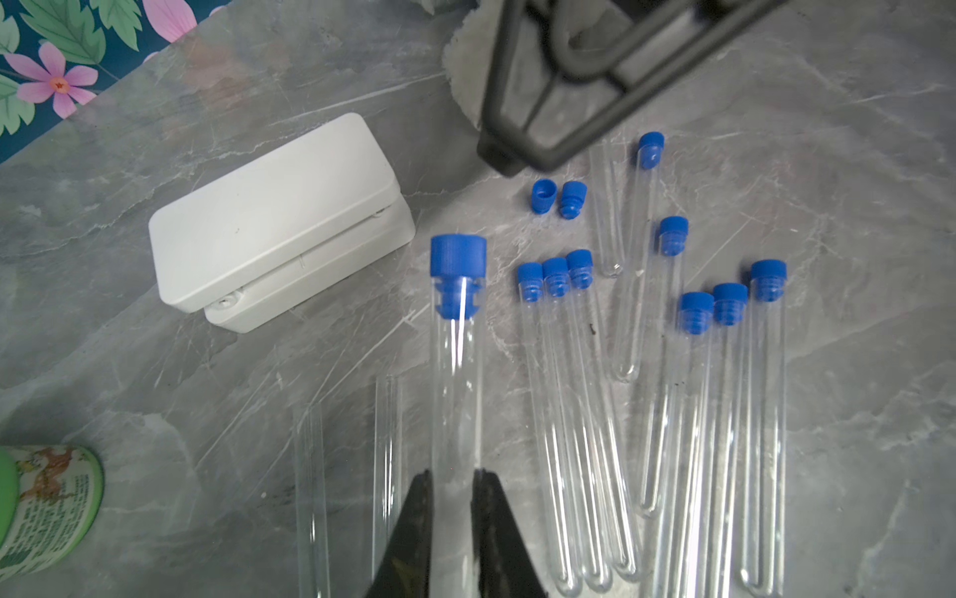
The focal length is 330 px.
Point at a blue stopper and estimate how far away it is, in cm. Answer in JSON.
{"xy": [575, 190], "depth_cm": 22.1}
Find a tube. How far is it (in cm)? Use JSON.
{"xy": [765, 403], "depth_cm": 17.9}
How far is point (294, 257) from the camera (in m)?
0.209
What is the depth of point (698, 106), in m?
0.247
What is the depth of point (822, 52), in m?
0.251
